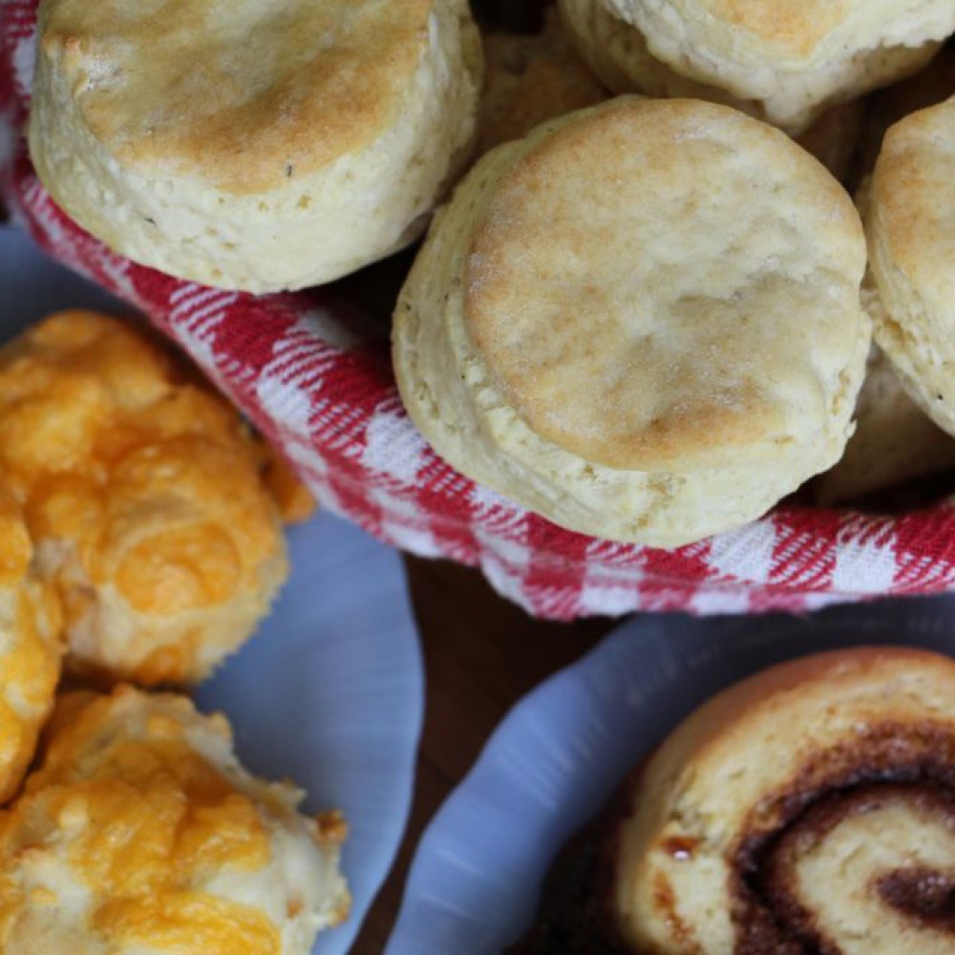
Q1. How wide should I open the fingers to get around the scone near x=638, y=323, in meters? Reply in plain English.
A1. 0.065 m

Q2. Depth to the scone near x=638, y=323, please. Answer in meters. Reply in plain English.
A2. Around 0.287 m.

